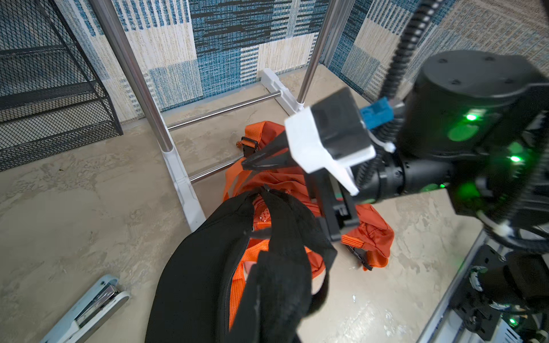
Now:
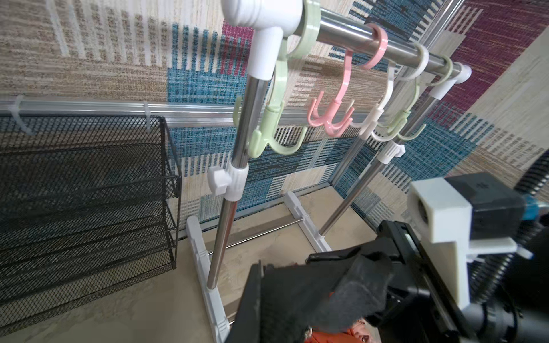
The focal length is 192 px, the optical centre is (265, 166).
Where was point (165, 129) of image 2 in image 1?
out of view
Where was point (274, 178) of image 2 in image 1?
[242, 50]
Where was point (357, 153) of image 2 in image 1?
[350, 8]
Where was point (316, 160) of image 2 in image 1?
[296, 23]
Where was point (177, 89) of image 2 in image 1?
out of view
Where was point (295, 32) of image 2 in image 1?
out of view
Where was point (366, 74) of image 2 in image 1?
out of view
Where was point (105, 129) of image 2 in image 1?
out of view
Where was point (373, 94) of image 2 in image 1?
out of view
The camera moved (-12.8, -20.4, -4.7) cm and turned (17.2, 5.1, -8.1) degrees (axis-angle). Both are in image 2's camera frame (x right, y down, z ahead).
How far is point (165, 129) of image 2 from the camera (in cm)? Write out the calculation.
In image 1: out of view, so can't triangulate
Estimated depth: about 31.3 cm
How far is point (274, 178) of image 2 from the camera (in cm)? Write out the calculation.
In image 1: (242, 50)
Lens distortion: small, but non-square pixels can throw off triangulation
Estimated depth: about 70.8 cm
